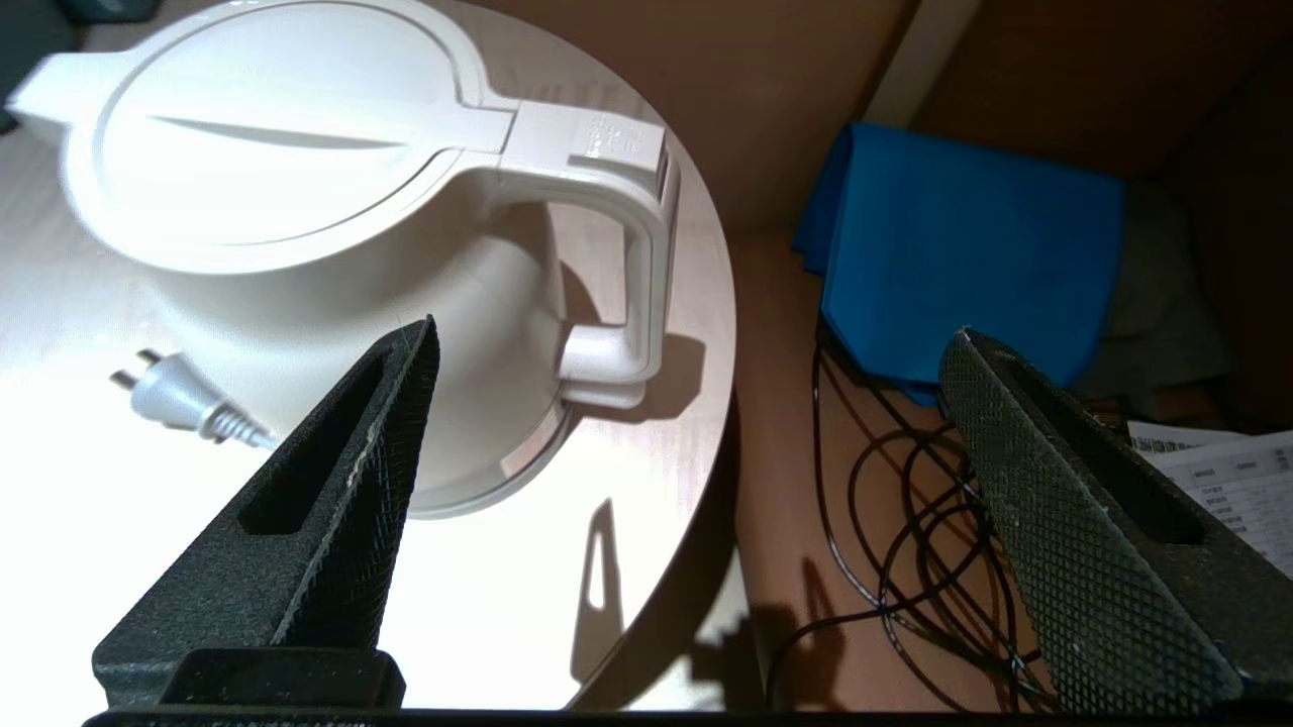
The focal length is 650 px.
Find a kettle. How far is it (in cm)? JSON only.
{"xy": [307, 165], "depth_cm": 16.2}
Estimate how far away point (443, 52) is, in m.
0.184
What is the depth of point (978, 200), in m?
0.626
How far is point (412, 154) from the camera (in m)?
0.162
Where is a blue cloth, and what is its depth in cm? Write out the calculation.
Pixel: (958, 235)
Endpoints: (922, 402), (979, 148)
Span in pixels = sqrt((979 - 922)^2 + (402 - 148)^2) = 260 px
Real span ≈ 25.7 cm
Depth = focal length * real span / span in pixels = 650 * 25.7 / 260 = 64.2 cm
